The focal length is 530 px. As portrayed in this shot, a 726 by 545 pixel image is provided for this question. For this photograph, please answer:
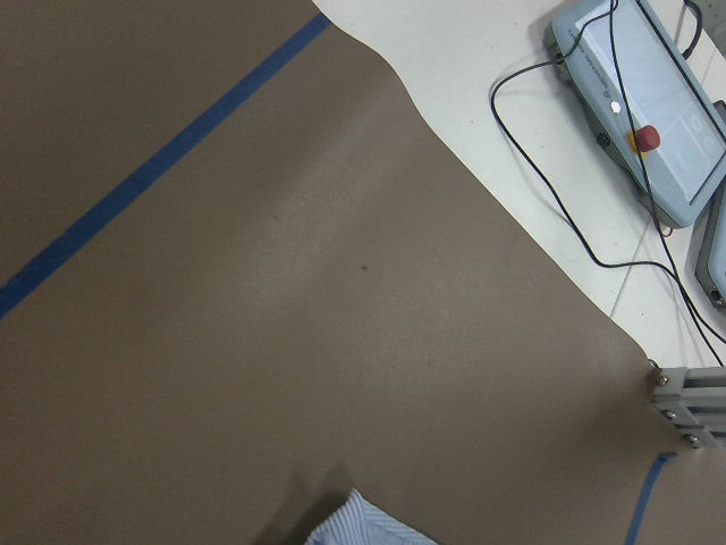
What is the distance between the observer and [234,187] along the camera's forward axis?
0.28m

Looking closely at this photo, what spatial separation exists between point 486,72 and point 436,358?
37.0 centimetres

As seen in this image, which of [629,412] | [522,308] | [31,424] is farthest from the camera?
[629,412]

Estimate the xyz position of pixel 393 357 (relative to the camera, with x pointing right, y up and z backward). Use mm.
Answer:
(17, -48, -309)

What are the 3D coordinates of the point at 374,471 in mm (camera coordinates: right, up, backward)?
(6, -107, -288)

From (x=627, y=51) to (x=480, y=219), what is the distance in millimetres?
443

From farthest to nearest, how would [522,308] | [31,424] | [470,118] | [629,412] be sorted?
[470,118], [629,412], [522,308], [31,424]

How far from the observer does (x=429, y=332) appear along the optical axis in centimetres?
32.6

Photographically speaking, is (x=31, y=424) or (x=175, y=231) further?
(x=175, y=231)

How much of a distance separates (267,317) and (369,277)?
2.69 inches

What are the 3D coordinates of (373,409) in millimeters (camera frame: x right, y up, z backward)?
(6, -75, -296)

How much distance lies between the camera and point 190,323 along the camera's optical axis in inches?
10.12

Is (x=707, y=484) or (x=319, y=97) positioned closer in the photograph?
(x=319, y=97)

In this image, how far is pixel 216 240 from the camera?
0.27 m

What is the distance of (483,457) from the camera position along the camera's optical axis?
32.6 cm

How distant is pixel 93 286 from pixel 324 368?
4.76 inches

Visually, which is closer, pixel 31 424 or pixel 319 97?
pixel 31 424

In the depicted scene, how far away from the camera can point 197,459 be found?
0.25 m

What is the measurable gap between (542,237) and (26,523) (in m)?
0.49

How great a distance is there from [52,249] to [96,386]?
0.211ft

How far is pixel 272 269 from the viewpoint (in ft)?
0.93

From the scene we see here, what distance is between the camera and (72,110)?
0.25 metres

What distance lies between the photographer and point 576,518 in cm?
35.2
